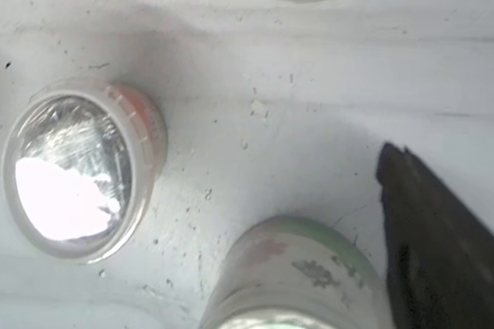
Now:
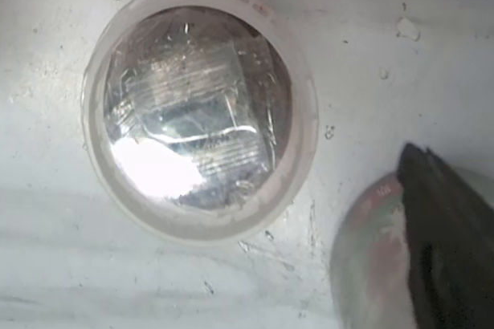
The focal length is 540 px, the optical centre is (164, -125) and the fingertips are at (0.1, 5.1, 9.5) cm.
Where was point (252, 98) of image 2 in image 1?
[107, 157]
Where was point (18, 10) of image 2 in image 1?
out of view
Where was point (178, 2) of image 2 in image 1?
[60, 92]
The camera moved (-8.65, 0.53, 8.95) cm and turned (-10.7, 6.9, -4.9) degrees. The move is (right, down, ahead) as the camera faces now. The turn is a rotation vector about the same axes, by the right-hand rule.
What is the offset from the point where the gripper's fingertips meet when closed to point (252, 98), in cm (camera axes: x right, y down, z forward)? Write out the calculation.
Match in image 1: (107, 157)
Lens distortion: small
Without the rotation = (107, 157) rotated by (10.7, -6.9, 4.9) degrees = (28, 35)
Parallax in x = 28 − 252 = -224 px
Pixels from centre = 28 − 164 = -136 px
Depth = (focal length × move right − pixels from centre × move ahead) / parallax = (540 × (-8.65) − (-136) × 8.95) / (-224) = (-4671 − (-1217.2)) / (-224) = -3453.8 / (-224) = 15.4 cm
Right of the camera ≈ 2.5 cm
Down from the camera ≈ 5.9 cm
From the fingertips = (right, down, depth) − fingertips = (2.5, 5.9, 15.4) − (0.1, 5.1, 9.5) = (2.4, 0.8, 5.9) cm
Between the fingers? no
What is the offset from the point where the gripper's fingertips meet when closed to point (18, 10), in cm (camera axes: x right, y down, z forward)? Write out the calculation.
Match in image 1: out of view, so can't triangulate
Depth ≈ 23.0 cm
Right of the camera ≈ -6.2 cm
Down from the camera ≈ 5.4 cm
From the fingertips = (right, down, depth) − fingertips = (-6.2, 5.4, 23.0) − (0.1, 5.1, 9.5) = (-6.3, 0.3, 13.5) cm
Between the fingers? no
